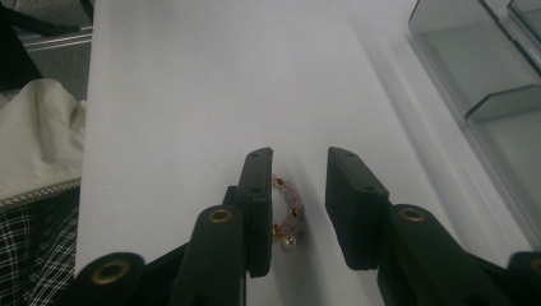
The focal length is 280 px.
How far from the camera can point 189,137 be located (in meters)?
0.132

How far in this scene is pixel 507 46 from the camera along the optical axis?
9.7 cm

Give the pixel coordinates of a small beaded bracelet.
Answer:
(285,213)

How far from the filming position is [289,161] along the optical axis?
127 mm

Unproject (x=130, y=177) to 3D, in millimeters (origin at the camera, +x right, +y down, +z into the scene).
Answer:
(-62, 11, 123)

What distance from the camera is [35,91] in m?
0.214

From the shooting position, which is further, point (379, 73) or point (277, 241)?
point (379, 73)

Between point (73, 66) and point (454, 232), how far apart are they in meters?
1.298

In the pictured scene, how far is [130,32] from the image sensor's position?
16.1cm

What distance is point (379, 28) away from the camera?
163mm

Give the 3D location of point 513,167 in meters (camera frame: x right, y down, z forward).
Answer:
(0.105, 0.006, 0.119)

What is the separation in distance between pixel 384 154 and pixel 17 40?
0.363 m

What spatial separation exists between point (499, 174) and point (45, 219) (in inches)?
9.00

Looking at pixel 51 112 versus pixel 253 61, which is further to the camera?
pixel 51 112

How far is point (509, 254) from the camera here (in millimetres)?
110

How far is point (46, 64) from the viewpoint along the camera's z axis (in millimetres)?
1053

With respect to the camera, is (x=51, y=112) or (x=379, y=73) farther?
(x=51, y=112)

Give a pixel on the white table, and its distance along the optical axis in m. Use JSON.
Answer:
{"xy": [192, 96], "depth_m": 0.142}

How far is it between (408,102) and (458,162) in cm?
3.7
